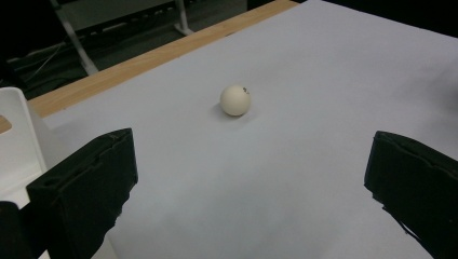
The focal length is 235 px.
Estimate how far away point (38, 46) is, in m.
1.587
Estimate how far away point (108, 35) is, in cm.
195.9
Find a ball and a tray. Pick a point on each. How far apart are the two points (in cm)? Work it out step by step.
Ball: at (236, 99), depth ≈ 29.2 cm
Tray: at (15, 141), depth ≈ 24.7 cm
Gap across the image ≈ 24.0 cm
Depth gap = 29.2 - 24.7 = 4.5 cm
Straight-line distance = √(gap across the image² + depth gap²) = √(24.0² + 4.5²) = 24.4 cm
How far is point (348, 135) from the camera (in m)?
0.287
